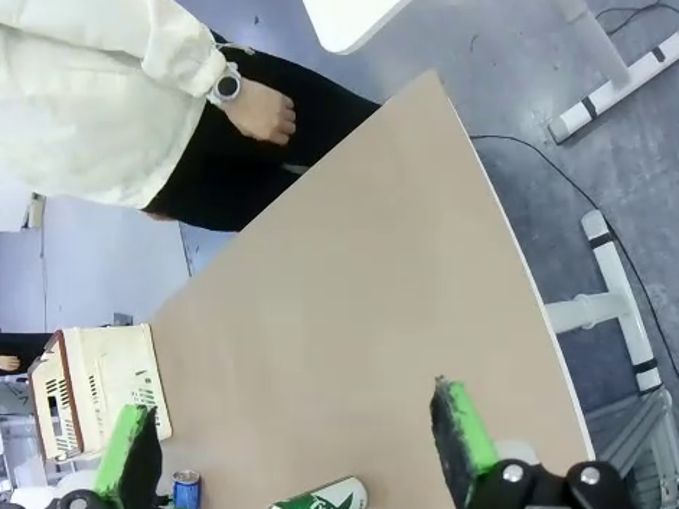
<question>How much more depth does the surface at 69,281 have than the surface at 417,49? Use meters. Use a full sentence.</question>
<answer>Along the optical axis, the surface at 69,281 is offset behind the surface at 417,49 by 2.69 m.</answer>
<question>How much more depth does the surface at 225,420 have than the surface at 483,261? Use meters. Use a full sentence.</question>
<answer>Along the optical axis, the surface at 225,420 is offset behind the surface at 483,261 by 0.33 m.</answer>
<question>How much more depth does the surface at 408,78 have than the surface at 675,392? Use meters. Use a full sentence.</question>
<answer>Along the optical axis, the surface at 408,78 is offset behind the surface at 675,392 by 0.67 m.</answer>
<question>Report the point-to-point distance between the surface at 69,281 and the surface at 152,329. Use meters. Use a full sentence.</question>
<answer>Going straight from the surface at 69,281 to the surface at 152,329 covers 4.04 m.</answer>
